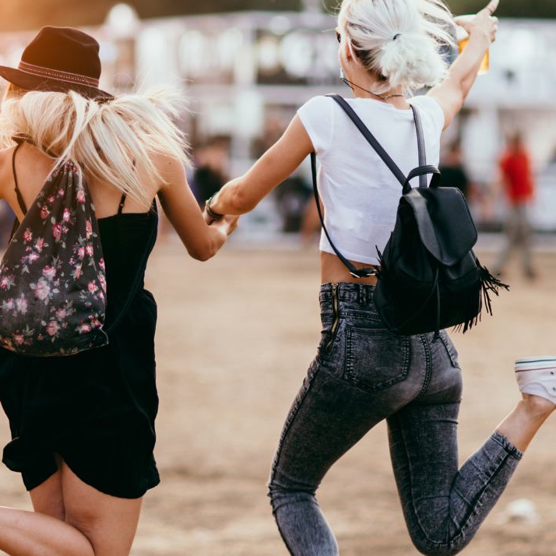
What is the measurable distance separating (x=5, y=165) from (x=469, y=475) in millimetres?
1398

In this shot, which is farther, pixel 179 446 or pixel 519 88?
pixel 519 88

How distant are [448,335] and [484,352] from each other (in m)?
7.50

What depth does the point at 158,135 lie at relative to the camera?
2980 mm

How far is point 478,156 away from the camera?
23768 millimetres

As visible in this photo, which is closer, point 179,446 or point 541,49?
point 179,446

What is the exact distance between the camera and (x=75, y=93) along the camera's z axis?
295 cm

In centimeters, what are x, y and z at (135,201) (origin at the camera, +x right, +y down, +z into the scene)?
(-34, -18, 294)

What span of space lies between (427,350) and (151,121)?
874 millimetres

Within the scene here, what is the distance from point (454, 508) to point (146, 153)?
46.8 inches

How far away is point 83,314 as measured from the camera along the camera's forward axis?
2.80 m

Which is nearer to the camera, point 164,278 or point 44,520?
point 44,520

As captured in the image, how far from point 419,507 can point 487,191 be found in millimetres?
20804

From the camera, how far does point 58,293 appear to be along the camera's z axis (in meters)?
2.80

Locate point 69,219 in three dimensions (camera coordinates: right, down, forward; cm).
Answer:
(-48, -13, 285)

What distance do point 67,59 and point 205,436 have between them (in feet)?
14.9

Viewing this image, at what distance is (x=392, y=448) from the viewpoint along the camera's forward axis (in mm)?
3305

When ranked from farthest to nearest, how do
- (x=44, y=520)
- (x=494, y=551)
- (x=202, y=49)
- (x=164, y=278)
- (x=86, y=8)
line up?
(x=86, y=8) > (x=202, y=49) > (x=164, y=278) > (x=494, y=551) > (x=44, y=520)

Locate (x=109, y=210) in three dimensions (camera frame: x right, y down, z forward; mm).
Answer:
(-396, -158, 2938)

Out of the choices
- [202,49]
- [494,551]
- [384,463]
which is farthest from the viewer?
[202,49]

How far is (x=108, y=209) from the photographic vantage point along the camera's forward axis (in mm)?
2938

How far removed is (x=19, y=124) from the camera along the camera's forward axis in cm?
294

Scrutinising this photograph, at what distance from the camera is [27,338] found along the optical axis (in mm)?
2812
